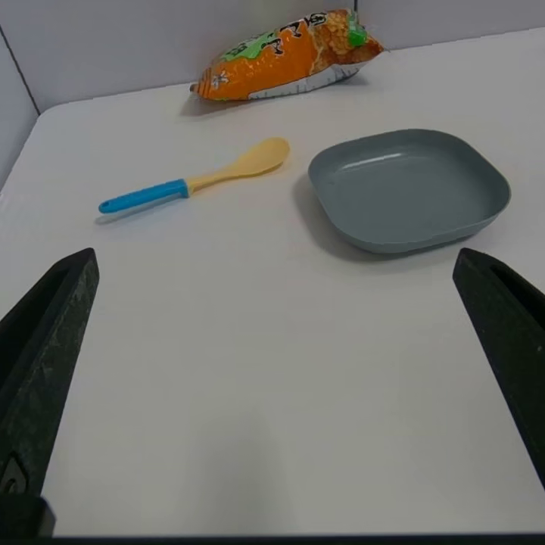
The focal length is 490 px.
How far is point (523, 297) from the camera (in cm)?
10.3
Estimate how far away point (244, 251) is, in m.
0.373
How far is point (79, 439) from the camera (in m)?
0.281
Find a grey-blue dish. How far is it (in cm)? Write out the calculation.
Pixel: (411, 191)
Edges: (324, 208), (496, 170)
Size in the image = √((496 - 324)² + (208 - 170)²) = 176 px
Physical size ≈ 13.1 cm
Distance = focal length · physical size / size in the image = 490 · 13.1 / 176 = 36.5 cm
